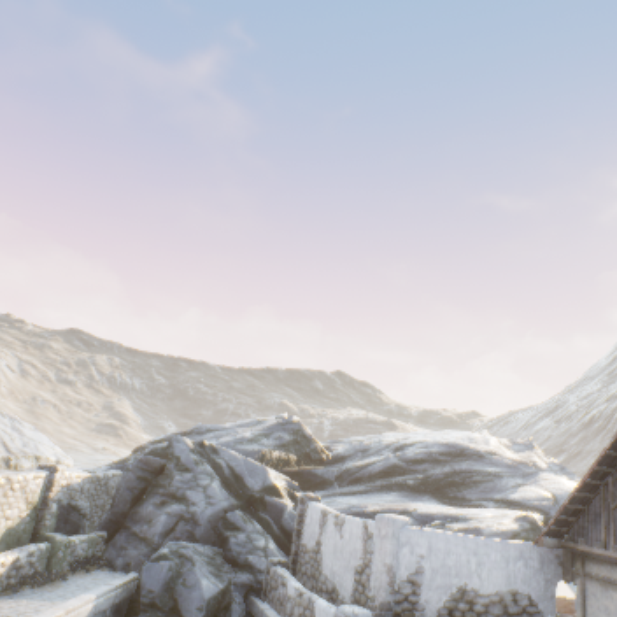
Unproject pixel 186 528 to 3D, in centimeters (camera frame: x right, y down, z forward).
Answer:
(-412, 771, 2102)

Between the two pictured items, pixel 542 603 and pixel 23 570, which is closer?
pixel 542 603

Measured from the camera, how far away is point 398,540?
47.7 ft

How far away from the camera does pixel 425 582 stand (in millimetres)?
14438

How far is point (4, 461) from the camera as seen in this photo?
25689mm

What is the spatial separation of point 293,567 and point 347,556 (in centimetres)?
407

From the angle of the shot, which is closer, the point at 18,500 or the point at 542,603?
the point at 542,603

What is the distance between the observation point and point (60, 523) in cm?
2135

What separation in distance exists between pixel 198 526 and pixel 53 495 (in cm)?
492

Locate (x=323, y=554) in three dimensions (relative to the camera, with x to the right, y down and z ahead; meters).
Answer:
(0.59, 7.46, 17.77)

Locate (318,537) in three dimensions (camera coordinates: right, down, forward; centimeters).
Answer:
(45, 720, 1844)

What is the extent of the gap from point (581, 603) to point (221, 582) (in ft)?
36.4

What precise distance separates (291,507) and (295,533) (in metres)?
3.48

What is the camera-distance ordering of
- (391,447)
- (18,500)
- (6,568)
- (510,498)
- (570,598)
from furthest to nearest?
(391,447) → (510,498) → (18,500) → (6,568) → (570,598)

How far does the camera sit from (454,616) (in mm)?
14367

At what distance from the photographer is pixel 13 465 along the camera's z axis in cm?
2592

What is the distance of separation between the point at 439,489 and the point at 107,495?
1525cm

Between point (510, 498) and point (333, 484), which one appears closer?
point (510, 498)

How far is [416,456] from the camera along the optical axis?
29968 mm

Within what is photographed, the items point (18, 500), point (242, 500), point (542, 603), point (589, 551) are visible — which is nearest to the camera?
point (589, 551)

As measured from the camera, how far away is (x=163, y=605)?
62.3 ft

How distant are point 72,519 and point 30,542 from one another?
2154mm

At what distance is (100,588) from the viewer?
1797 centimetres
